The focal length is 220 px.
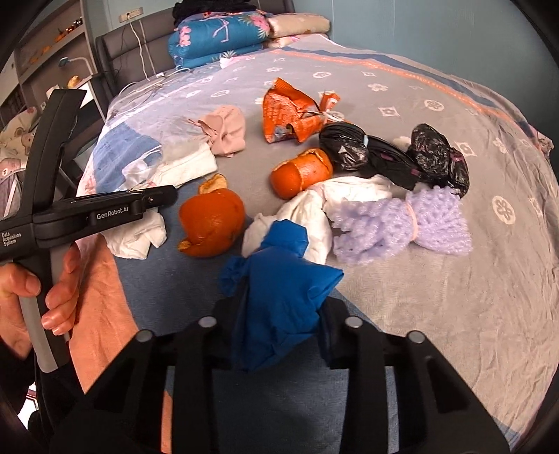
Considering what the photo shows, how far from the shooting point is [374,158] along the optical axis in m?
0.18

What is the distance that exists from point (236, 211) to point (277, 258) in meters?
0.06

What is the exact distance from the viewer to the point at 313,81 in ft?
1.34

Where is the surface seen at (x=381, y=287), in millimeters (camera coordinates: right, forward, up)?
(69, 132, -42)

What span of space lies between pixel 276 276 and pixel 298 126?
0.613 feet

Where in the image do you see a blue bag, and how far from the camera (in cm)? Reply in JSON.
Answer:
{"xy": [280, 279], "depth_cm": 9.7}

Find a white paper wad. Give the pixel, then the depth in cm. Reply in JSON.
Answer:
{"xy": [314, 210], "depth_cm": 15.2}

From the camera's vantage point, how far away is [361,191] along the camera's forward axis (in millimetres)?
156

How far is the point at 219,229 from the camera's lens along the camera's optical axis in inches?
5.53

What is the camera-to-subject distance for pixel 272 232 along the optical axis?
0.14 m

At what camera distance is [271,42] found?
114.2cm

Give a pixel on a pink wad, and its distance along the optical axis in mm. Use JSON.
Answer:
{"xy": [227, 131], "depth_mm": 246}

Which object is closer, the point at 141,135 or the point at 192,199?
the point at 192,199

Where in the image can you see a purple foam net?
(395, 224)

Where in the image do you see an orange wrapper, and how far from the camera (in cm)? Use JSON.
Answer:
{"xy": [290, 112], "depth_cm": 23.1}

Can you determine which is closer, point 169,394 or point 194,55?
point 169,394

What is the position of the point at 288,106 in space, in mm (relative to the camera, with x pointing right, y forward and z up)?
(8, 227, 144)

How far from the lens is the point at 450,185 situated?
0.527 ft

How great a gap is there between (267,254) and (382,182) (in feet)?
0.38

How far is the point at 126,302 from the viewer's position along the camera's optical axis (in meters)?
0.13

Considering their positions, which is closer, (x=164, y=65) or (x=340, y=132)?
(x=340, y=132)
